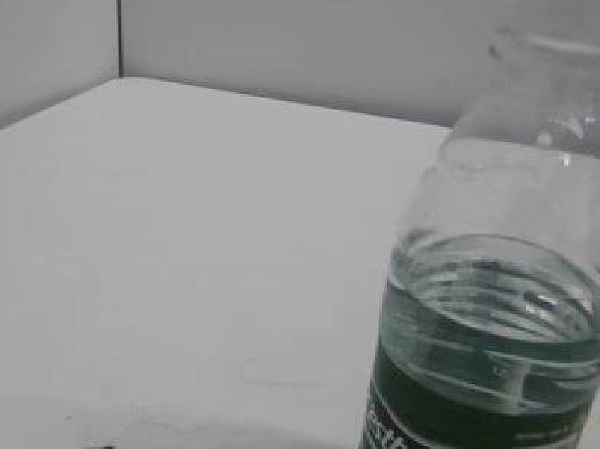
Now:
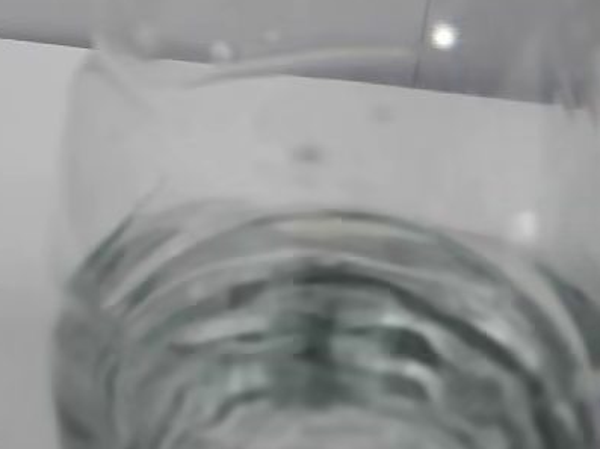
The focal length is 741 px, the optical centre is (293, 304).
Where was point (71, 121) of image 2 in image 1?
[278, 160]
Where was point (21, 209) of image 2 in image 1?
[254, 223]
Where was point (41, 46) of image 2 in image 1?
[245, 96]
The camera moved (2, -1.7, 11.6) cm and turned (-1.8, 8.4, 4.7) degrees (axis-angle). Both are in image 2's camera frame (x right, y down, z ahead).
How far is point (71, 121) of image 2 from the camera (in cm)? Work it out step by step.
In image 1: (278, 160)
Lens distortion: small
With the camera's turn undone = (278, 160) rotated by (1.8, -8.4, -4.7) degrees = (155, 140)
Shift in x = 155 - 71 = 84 px
Pixels from centre = 155 - 293 = -138 px
Depth = (focal length * move right - pixels from centre * move ahead) / shift = (741 * 2 - (-138) * 11.6) / 84 = (1482 - (-1600.8)) / 84 = 3082.8 / 84 = 36.7 cm
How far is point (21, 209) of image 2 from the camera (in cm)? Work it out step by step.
In image 1: (254, 223)
Lens distortion: small
With the camera's turn undone = (254, 223) rotated by (1.8, -8.4, -4.7) degrees = (135, 206)
Shift in x = 135 - 21 = 114 px
Pixels from centre = 135 - 293 = -158 px
Depth = (focal length * move right - pixels from centre * move ahead) / shift = (741 * 2 - (-158) * 11.6) / 114 = (1482 - (-1832.8)) / 114 = 3314.8 / 114 = 29.1 cm
